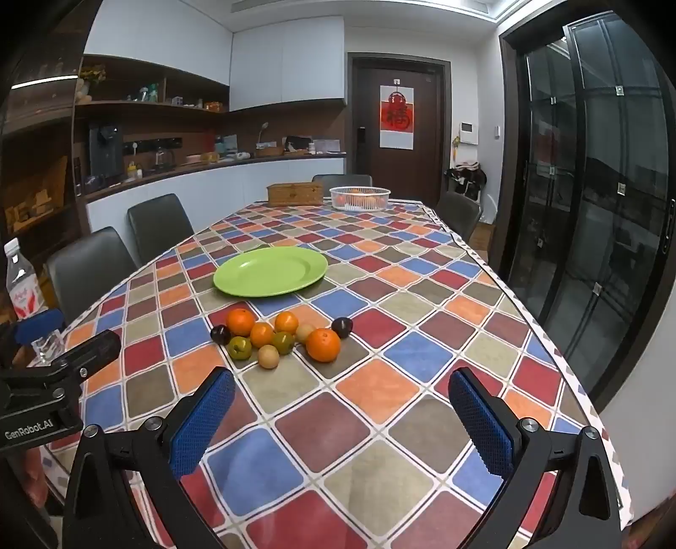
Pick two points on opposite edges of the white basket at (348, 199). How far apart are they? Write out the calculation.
Real size: about 23.5 cm
Edge pixels: (331, 199), (388, 199)
Apparent size = 388 - 331 = 57 px
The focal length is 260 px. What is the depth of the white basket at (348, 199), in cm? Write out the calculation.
Distance = focal length * real size / apparent size = 260 * 23.5 / 57 = 107.2 cm
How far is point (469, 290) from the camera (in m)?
0.45
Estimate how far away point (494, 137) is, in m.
1.60
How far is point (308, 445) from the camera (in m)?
0.20
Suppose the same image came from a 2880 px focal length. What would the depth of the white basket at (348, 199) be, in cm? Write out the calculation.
Distance = focal length * real size / apparent size = 2880 * 23.5 / 57 = 1187.4 cm
